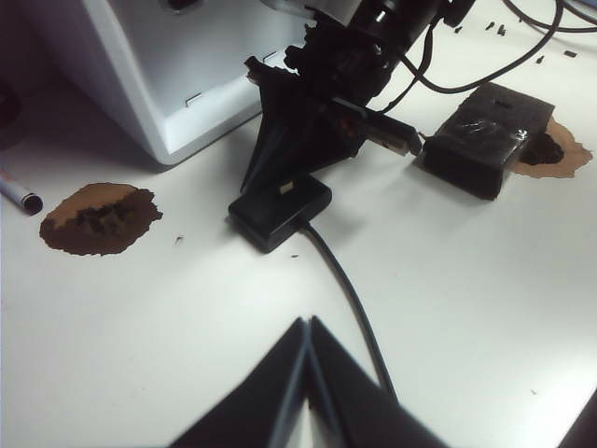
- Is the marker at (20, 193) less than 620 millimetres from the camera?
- Yes
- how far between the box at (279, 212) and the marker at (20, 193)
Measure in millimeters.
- 249 millimetres
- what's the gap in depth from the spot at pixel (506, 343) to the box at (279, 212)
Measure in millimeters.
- 54 millimetres
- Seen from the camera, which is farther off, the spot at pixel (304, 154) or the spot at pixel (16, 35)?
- The spot at pixel (16, 35)
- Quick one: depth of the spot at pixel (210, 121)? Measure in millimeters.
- 420 millimetres
